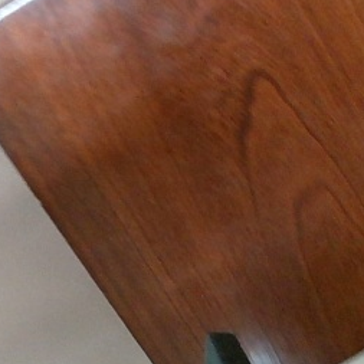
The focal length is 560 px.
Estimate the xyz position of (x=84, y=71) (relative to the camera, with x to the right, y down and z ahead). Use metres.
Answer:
(-0.058, -0.066, 0.325)

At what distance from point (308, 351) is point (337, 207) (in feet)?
0.360

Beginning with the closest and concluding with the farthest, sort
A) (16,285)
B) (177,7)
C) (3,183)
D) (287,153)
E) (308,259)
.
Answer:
(177,7) < (287,153) < (308,259) < (3,183) < (16,285)

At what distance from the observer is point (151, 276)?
14.94 inches

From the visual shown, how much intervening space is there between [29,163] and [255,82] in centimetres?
14.8

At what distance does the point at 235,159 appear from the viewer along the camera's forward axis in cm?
36.7

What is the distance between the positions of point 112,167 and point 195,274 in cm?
9.5

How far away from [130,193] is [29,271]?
27.4cm

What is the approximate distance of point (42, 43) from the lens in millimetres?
314

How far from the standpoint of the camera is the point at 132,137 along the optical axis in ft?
1.133

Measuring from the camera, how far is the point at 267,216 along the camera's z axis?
1.266 ft

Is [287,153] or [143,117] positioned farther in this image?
[287,153]

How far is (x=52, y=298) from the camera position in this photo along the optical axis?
23.57 inches

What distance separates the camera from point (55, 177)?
341 mm

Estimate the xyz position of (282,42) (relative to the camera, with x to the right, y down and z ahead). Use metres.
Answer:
(0.060, -0.085, 0.350)

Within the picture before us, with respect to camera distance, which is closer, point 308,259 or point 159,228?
point 159,228

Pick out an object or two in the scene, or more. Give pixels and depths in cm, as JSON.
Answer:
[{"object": "box", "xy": [246, 124], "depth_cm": 36.1}]

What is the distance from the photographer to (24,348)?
2.001 ft
